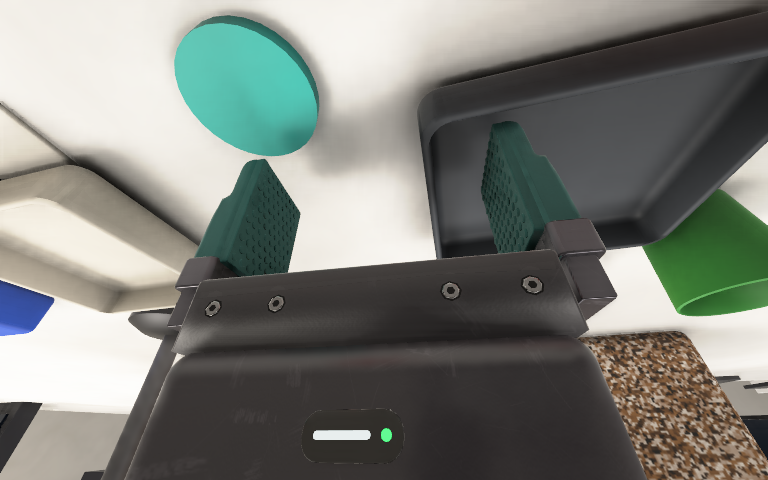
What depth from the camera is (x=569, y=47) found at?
0.359ft

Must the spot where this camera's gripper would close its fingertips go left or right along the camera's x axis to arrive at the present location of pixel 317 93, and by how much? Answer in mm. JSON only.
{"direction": "left", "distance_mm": 28}

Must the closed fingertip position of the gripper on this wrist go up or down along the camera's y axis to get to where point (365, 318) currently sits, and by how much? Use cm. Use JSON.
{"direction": "down", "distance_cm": 4.8}

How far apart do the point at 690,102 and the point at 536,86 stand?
8.4 centimetres

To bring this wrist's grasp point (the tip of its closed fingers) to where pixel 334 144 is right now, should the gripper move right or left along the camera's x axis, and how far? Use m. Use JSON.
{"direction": "left", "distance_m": 0.024}

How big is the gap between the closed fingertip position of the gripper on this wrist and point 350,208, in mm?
63

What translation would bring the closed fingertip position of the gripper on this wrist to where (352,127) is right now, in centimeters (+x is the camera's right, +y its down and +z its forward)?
(-1.4, -2.6, 0.9)

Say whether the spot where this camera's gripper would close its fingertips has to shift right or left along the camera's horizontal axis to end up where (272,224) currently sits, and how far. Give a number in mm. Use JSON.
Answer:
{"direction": "left", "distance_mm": 47}

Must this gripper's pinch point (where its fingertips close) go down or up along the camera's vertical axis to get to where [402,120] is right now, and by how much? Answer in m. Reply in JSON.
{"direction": "up", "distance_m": 0.029}

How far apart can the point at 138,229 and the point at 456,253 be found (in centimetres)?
20.6

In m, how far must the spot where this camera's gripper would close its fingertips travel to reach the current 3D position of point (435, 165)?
0.04

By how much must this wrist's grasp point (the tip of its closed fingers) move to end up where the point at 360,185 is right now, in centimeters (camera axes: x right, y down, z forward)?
(-1.3, -0.4, 4.1)

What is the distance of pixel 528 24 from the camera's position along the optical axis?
103 mm

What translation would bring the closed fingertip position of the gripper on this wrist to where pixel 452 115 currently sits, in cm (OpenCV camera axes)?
(2.7, -1.6, -2.7)

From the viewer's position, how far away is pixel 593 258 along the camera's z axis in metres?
0.07

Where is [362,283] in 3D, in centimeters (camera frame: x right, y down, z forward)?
(-0.5, 1.1, 6.8)

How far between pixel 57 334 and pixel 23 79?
0.48 m

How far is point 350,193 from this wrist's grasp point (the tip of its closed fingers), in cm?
5.1

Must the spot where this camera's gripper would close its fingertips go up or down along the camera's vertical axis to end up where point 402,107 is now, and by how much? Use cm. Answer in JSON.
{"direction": "up", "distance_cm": 3.2}

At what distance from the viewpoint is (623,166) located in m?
0.15
